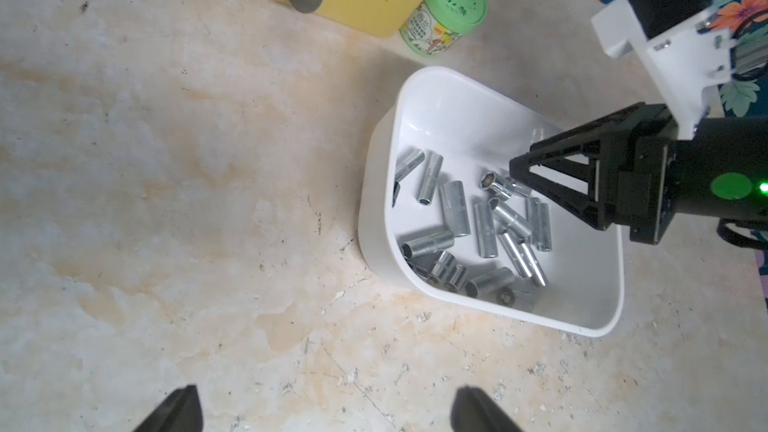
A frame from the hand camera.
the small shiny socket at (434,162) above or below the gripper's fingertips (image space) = above
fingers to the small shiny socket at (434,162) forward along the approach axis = 24.0 cm
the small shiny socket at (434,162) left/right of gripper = right
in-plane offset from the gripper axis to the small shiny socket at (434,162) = right by 9.0 cm; down by 2.1 cm
